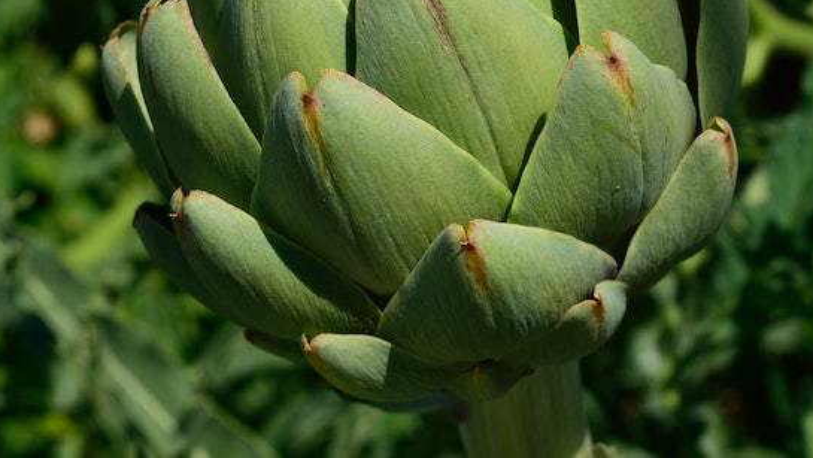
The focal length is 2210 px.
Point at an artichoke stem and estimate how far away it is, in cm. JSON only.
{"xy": [531, 418], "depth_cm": 38.9}
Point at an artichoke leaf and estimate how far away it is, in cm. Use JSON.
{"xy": [364, 179], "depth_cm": 34.6}
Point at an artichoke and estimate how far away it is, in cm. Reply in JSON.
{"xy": [430, 97], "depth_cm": 35.0}
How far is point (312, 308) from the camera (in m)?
0.356
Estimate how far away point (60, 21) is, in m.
0.525
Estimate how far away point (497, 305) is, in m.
0.344
